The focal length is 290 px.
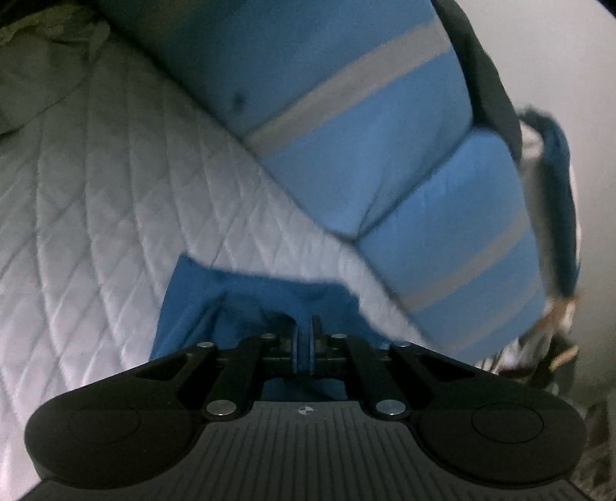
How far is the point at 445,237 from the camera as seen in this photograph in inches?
16.35

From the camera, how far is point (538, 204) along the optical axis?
0.493 meters

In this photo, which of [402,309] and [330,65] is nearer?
[330,65]

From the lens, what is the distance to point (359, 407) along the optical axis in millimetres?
61

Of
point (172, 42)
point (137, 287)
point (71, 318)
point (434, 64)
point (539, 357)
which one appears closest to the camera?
point (71, 318)

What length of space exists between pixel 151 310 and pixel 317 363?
0.443ft

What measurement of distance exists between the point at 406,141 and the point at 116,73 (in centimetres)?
34.1

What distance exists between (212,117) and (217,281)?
0.699 ft

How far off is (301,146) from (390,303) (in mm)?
317

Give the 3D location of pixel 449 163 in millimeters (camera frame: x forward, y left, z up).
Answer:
(367, -209, 140)

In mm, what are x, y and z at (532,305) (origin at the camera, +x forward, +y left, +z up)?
(553, -566, -111)

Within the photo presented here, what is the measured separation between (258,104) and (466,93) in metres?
0.276

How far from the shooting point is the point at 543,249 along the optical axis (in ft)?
1.889

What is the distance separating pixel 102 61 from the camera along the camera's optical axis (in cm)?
18.6

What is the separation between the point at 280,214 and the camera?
1.128 ft

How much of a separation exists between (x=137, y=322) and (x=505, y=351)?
0.855m

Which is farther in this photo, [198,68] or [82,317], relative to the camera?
[198,68]

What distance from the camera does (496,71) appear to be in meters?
0.347

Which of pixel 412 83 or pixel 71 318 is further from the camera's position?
pixel 412 83

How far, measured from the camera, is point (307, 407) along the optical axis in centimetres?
6.2

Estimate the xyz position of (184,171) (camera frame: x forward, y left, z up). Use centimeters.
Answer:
(24.9, 11.6, 8.4)

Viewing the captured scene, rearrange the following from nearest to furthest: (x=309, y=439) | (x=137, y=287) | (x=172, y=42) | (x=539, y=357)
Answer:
(x=309, y=439) → (x=137, y=287) → (x=172, y=42) → (x=539, y=357)

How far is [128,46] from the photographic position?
0.699 feet
